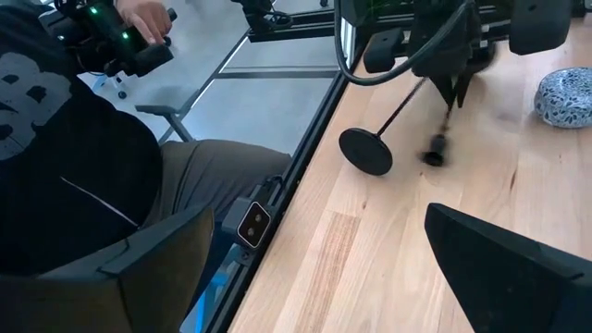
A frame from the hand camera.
Between the surface at (346, 192) and the surface at (43, 267), what's closest to the camera? Format: JSON
=> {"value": "surface at (346, 192)"}
Is the surface at (35, 189) nearer the camera than the surface at (542, 276), or is it the reverse? Format: JSON
=> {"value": "surface at (542, 276)"}
Depth comparison between the surface at (37, 167) and the surface at (254, 114): which is farther? Format: JSON
=> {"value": "surface at (254, 114)"}
If I'm looking through this camera, how far away is the surface at (201, 91)? Give it in inches. Format: JSON
=> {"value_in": 91}
Not the pixel distance, the real one: how far is the surface at (35, 189) from the surface at (254, 114)? Give it in inches. Format: JSON
=> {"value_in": 56}
If I drew a straight line from the surface at (346, 192) to the surface at (542, 276), how long would it be? Give it in inches. Format: JSON
=> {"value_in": 12}
